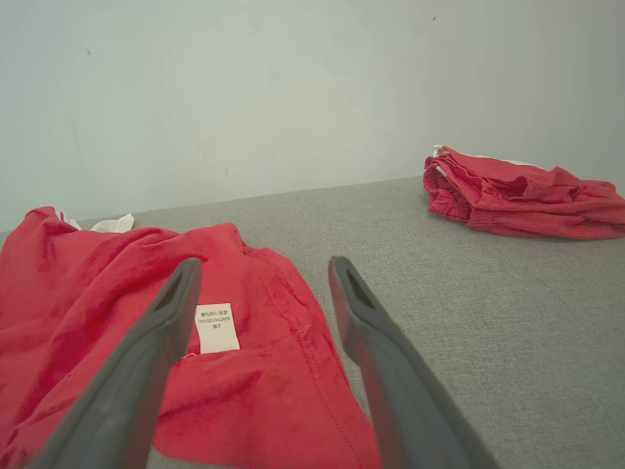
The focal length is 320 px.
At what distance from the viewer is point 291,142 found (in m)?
0.624

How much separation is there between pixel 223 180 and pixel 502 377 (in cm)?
57.3

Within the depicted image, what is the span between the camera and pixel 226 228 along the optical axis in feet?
0.979

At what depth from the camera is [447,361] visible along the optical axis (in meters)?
0.201

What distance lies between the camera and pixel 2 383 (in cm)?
18.4

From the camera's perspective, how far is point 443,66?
1.921ft

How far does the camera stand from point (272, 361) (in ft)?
0.619

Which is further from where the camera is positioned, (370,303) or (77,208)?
(77,208)

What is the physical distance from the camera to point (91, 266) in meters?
0.232

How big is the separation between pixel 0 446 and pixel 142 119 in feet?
1.851

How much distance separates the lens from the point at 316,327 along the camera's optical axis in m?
0.213

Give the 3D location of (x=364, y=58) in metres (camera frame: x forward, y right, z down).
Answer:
(0.573, 0.087, -0.298)

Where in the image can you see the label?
(215, 327)

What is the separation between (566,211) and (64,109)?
29.96 inches

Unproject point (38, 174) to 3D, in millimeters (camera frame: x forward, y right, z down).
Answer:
(598, -563, -127)

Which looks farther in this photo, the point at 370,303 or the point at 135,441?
the point at 370,303

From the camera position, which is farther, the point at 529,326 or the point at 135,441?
the point at 529,326

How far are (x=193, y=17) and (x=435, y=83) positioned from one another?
1.387ft
